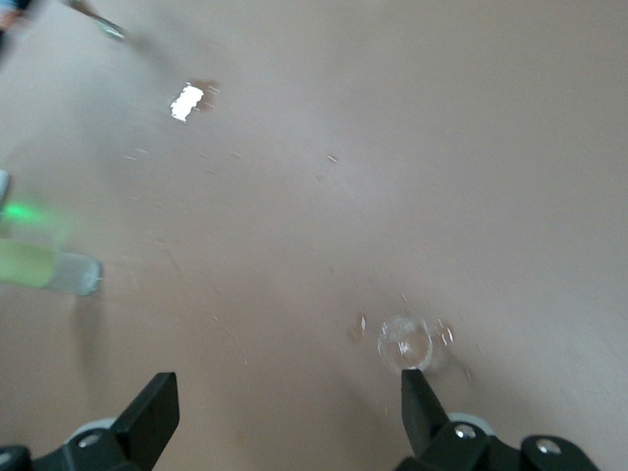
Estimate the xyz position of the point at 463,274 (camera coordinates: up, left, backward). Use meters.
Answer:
(-0.039, -0.152, -0.393)

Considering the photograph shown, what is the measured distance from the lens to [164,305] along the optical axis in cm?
59.6

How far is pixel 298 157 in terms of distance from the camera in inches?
21.70

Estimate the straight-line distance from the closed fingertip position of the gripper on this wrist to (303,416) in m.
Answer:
0.30

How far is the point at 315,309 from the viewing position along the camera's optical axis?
18.29 inches

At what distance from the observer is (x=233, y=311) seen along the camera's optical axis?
0.53 meters

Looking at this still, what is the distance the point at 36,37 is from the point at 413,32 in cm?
141.5

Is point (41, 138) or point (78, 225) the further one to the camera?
point (41, 138)

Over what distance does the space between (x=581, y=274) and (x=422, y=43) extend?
348mm

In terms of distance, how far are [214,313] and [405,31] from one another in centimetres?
47.8

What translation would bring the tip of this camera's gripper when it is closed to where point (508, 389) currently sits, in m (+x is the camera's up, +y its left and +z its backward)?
(-0.079, -0.187, -0.181)

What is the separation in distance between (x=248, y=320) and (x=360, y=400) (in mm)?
183

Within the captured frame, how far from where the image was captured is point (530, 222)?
37.6 centimetres

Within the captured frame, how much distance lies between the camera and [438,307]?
1.298ft

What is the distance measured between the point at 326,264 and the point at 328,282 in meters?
0.02

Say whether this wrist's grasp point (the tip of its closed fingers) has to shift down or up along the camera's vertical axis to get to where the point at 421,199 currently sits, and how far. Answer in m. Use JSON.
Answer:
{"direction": "up", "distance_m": 0.103}

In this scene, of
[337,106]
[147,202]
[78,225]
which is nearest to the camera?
[337,106]

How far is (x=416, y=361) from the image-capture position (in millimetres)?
390

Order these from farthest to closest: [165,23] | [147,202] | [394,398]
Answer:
1. [165,23]
2. [147,202]
3. [394,398]

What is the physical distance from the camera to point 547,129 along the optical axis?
1.293 ft

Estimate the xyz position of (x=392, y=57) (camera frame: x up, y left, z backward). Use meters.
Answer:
(0.248, -0.105, -0.521)

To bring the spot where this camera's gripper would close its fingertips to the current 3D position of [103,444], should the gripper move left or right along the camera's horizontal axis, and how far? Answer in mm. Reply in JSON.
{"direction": "left", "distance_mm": 46}

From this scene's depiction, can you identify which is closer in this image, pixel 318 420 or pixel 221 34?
pixel 318 420

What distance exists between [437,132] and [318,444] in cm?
38.2

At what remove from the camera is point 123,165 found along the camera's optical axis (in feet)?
2.56

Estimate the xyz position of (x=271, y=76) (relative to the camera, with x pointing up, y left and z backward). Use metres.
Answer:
(0.270, 0.076, -0.634)

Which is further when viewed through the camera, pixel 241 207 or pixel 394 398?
pixel 241 207
